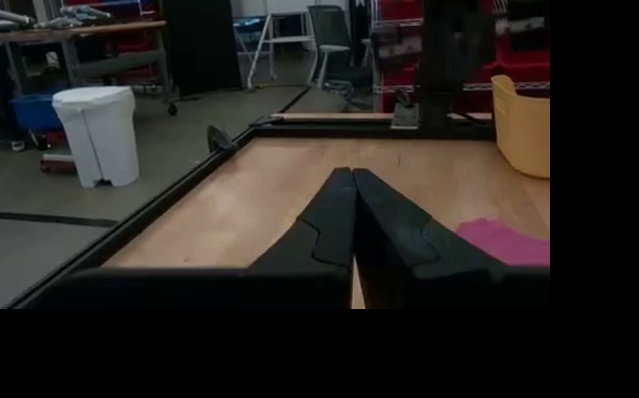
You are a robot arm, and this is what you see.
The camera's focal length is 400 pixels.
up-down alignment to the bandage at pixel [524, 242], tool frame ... Down: 21.1cm
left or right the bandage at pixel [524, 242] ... Right
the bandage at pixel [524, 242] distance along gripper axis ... 25.3cm
